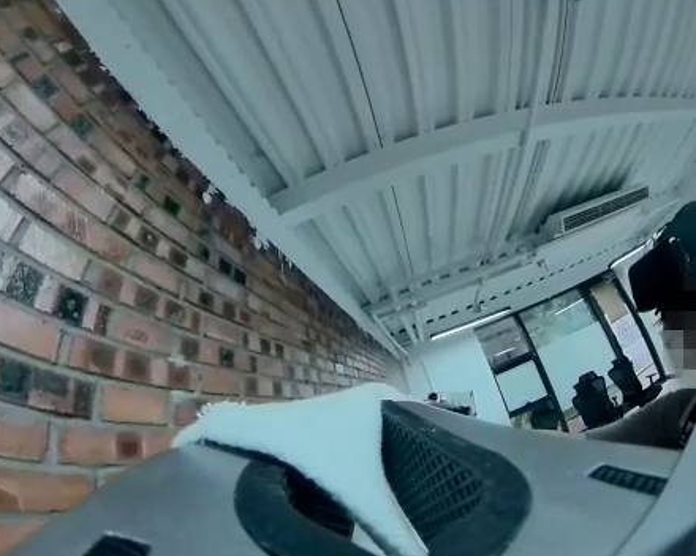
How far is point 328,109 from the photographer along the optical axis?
3.093 feet

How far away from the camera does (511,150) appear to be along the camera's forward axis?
48.54 inches

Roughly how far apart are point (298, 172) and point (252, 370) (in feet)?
3.287

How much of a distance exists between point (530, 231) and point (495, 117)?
5.243ft

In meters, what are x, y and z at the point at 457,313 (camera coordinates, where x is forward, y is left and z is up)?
(3.808, -1.886, -0.611)

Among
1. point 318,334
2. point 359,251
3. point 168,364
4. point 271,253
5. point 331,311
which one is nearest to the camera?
point 168,364

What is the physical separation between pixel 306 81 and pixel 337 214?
784 millimetres

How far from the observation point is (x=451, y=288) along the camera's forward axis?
230.6 cm

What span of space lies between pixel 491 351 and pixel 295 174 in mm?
4056

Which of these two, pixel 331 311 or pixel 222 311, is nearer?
pixel 222 311

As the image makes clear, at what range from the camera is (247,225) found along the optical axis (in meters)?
0.804

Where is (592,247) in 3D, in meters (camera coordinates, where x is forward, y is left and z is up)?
(2.877, -4.135, 0.579)

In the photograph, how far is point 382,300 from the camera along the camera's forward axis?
2.608 metres

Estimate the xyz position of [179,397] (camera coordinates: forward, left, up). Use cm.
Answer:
(34.8, 29.8, -20.4)

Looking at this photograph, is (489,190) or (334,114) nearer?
(334,114)

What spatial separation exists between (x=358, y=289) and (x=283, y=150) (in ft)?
5.028

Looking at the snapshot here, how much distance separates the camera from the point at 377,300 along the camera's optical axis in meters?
2.638

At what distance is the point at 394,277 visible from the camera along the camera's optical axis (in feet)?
7.575

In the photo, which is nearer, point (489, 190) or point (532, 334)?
point (489, 190)

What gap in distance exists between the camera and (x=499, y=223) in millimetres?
1872

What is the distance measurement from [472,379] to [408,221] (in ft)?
10.128

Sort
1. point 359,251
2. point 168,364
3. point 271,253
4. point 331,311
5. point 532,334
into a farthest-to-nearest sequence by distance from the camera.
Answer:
point 532,334, point 359,251, point 331,311, point 271,253, point 168,364

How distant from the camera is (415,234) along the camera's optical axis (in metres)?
1.808
